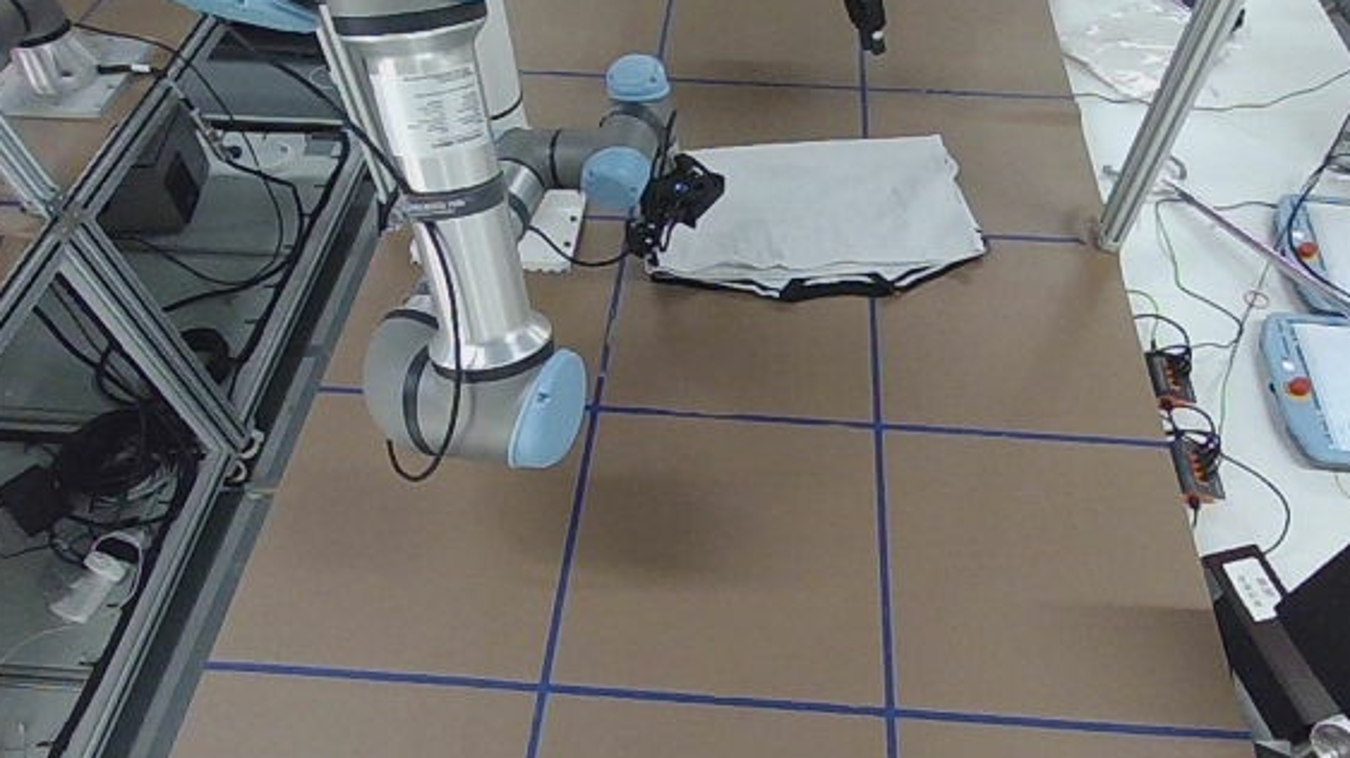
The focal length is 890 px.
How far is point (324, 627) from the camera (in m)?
1.066
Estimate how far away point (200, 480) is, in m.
2.041
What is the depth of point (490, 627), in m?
1.066
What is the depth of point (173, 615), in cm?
193.0
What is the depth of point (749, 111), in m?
1.652
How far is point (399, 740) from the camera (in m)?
0.988
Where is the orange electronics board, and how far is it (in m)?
(1171, 380), 1.381 m
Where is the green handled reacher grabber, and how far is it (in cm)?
(1276, 260), 153.9 cm
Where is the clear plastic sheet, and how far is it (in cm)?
(1132, 41), 197.0 cm
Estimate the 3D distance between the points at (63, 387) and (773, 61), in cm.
188.3
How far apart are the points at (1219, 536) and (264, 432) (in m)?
2.114
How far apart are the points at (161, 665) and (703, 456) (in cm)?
143.1
